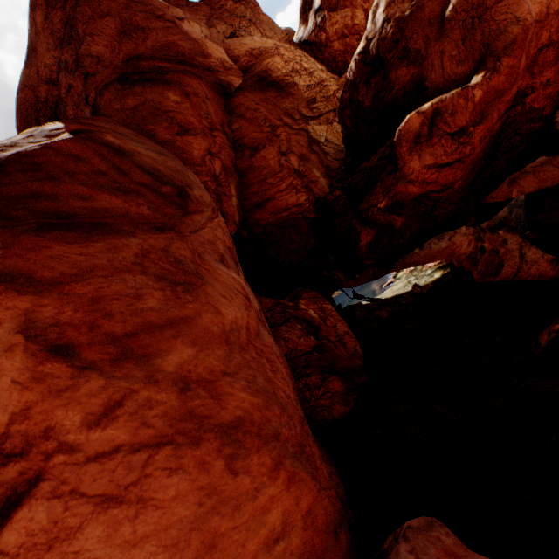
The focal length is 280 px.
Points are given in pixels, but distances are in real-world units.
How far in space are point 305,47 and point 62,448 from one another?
35230 millimetres

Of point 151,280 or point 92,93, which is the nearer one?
point 151,280

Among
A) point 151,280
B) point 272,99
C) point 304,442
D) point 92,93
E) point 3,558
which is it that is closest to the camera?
point 3,558

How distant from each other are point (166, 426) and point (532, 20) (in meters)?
16.6

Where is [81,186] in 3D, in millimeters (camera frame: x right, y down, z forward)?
(-5978, -2811, 8445)

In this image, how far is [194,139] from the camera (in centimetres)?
1559

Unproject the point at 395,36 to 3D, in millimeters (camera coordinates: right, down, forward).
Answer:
(5211, -10954, 12586)

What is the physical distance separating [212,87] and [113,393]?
60.1 ft

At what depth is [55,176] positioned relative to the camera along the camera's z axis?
8.14 metres

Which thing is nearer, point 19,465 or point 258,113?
point 19,465

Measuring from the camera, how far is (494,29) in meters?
9.92

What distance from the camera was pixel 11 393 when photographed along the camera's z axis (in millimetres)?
5133

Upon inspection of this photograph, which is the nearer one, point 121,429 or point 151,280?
point 121,429

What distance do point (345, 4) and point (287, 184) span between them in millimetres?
18954

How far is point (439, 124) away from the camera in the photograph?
11.3m

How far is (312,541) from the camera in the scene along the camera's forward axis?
6.45 m

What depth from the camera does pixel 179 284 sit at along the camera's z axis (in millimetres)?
7645

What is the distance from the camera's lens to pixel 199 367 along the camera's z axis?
272 inches

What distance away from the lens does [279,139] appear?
59.1 feet

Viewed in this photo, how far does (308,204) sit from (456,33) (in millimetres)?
10110

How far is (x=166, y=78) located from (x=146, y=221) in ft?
37.8

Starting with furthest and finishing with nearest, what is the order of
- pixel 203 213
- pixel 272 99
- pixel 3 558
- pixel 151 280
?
pixel 272 99
pixel 203 213
pixel 151 280
pixel 3 558

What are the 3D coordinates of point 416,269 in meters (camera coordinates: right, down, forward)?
(23.61, -1.74, 48.28)
